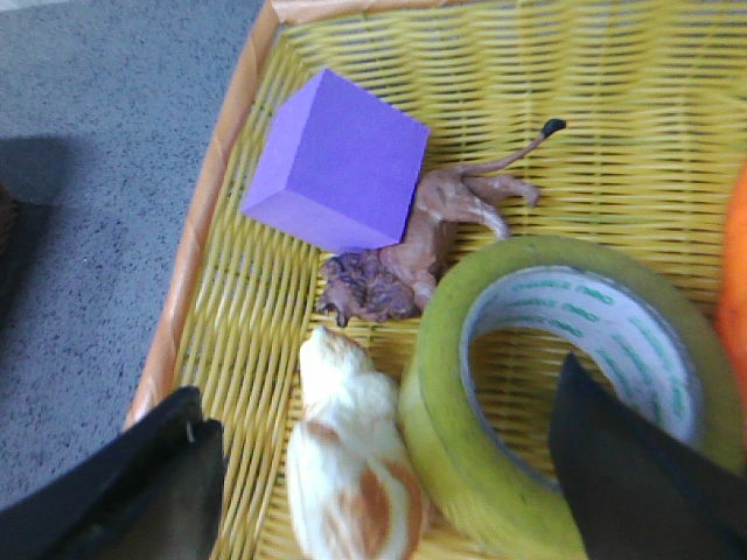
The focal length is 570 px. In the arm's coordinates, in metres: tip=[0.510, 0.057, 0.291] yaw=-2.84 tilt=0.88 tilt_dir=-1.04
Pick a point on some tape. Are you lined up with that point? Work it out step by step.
Tape: pixel (572, 288)
Where the gripper would land, going straight down: (453, 478)
Offset right in the image ~ 0.048 m
Offset up in the image ~ 0.068 m
Image right, in the arm's axes = (cos(yaw), sin(yaw)) = (cos(-2.84), sin(-2.84)) = (-0.955, -0.297)
Image up, in the arm's axes = (-sin(yaw), cos(yaw)) = (0.297, -0.955)
Move = offset right * image right + offset up * image up = 0.048 * (-0.955, -0.297) + 0.068 * (0.297, -0.955) = (-0.026, -0.079) m
Goal = tip + move = (0.510, 0.057) + (-0.026, -0.079) = (0.484, -0.022) m
Length of the move = sqrt((-0.026)**2 + (-0.079)**2) = 0.083 m
Lined up (within 0.02 m)? 0.083 >= 0.02, so no
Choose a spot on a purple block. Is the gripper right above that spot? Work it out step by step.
Purple block: pixel (339, 168)
Where the gripper would land, going straight down: (453, 478)
Offset right in the image ~ -0.036 m
Offset up in the image ~ 0.125 m
Image right, in the arm's axes = (cos(yaw), sin(yaw)) = (cos(-2.84), sin(-2.84)) = (-0.955, -0.297)
Image up, in the arm's axes = (-sin(yaw), cos(yaw)) = (0.297, -0.955)
Move = offset right * image right + offset up * image up = -0.036 * (-0.955, -0.297) + 0.125 * (0.297, -0.955) = (0.072, -0.109) m
Goal = tip + move = (0.510, 0.057) + (0.072, -0.109) = (0.582, -0.052) m
Length of the move = sqrt(0.072**2 + (-0.109)**2) = 0.131 m
Lined up (within 0.02 m)? 0.131 >= 0.02, so no
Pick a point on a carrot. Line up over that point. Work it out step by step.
Carrot: pixel (732, 298)
Where the gripper would land, going straight down: (453, 478)
Offset right in the image ~ 0.105 m
Offset up in the image ~ 0.065 m
Image right, in the arm's axes = (cos(yaw), sin(yaw)) = (cos(-2.84), sin(-2.84)) = (-0.955, -0.297)
Image up, in the arm's axes = (-sin(yaw), cos(yaw)) = (0.297, -0.955)
Move = offset right * image right + offset up * image up = 0.105 * (-0.955, -0.297) + 0.065 * (0.297, -0.955) = (-0.081, -0.093) m
Goal = tip + move = (0.510, 0.057) + (-0.081, -0.093) = (0.429, -0.036) m
Length of the move = sqrt((-0.081)**2 + (-0.093)**2) = 0.123 m
Lined up to begin with (within 0.02 m)? 0.123 >= 0.02, so no
